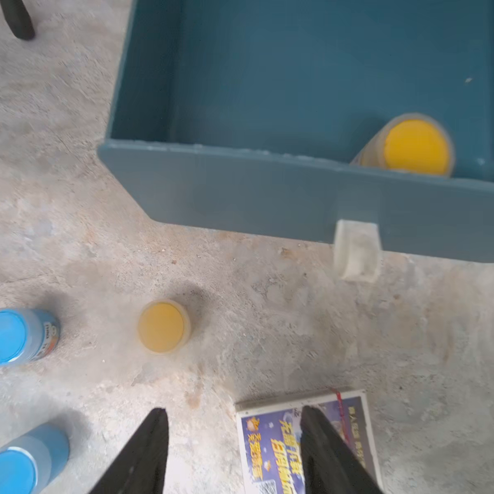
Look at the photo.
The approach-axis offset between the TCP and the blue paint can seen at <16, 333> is 69 mm.
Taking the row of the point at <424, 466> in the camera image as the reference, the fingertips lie above it.
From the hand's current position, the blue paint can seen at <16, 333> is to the left.
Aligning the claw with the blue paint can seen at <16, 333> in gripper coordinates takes 134 mm to the left and 25 mm down.
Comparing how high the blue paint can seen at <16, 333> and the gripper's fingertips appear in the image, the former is higher.
